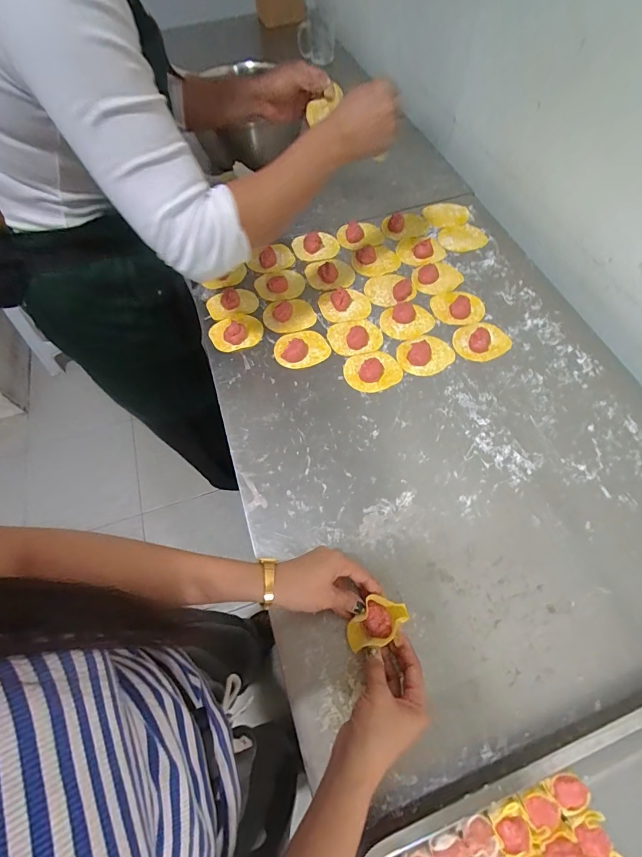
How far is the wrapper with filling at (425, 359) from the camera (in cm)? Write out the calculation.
Opposite edges: (396, 356), (455, 356)
Physical size ≈ 9.4 cm
Size in pixels = 455 - 396 = 59 px
Focal length ≈ 400 px
Distance from the camera = focal length * physical size / size in pixels = 400 * 9.4 / 59 = 63.7 cm
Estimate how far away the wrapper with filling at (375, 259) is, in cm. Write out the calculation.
Opposite edges: (351, 261), (400, 261)
Physical size ≈ 9.1 cm
Size in pixels = 400 - 351 = 49 px
Distance from the camera = focal length * physical size / size in pixels = 400 * 9.1 / 49 = 74.3 cm
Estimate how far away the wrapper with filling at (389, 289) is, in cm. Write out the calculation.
Opposite edges: (366, 295), (411, 281)
Physical size ≈ 8.5 cm
Size in pixels = sqrt((411 - 366)^2 + (295 - 281)^2) = 47 px
Distance from the camera = focal length * physical size / size in pixels = 400 * 8.5 / 47 = 72.3 cm
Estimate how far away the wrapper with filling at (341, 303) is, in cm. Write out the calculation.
Opposite edges: (318, 305), (371, 305)
Physical size ≈ 9.3 cm
Size in pixels = 371 - 318 = 53 px
Distance from the camera = focal length * physical size / size in pixels = 400 * 9.3 / 53 = 70.2 cm
